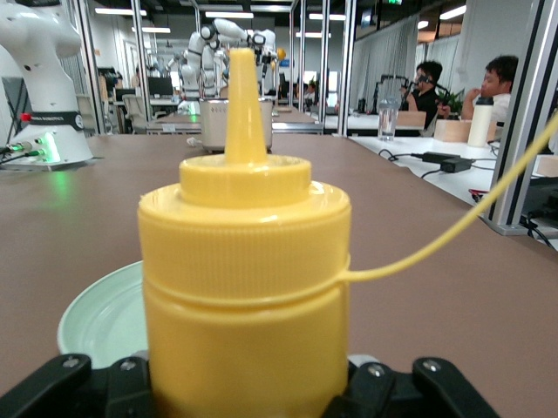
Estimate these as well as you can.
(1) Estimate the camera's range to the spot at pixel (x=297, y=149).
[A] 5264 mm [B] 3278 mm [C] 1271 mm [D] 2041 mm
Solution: [C]
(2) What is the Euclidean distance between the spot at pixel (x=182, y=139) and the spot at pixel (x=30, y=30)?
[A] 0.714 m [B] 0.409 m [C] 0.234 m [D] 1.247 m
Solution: [A]
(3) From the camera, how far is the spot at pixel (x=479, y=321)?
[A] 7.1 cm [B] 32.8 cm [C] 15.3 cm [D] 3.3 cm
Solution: [B]
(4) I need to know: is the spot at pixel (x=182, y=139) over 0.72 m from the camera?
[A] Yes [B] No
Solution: [A]
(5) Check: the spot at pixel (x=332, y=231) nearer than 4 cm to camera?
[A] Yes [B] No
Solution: [B]
